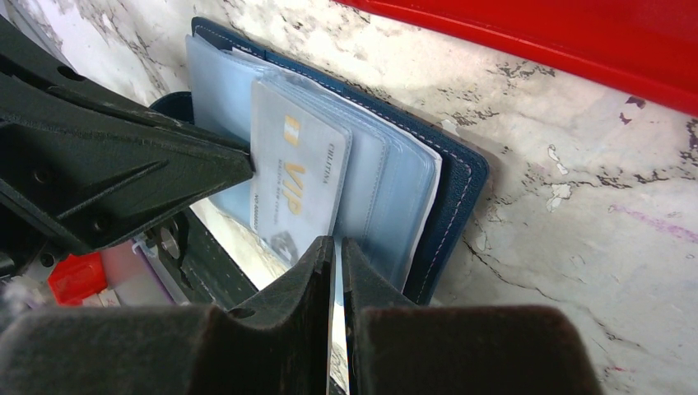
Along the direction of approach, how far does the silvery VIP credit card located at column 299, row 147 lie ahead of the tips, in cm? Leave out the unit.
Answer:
2.5
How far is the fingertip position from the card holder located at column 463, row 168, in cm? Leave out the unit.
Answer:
6.5
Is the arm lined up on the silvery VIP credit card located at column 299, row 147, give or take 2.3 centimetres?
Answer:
nope
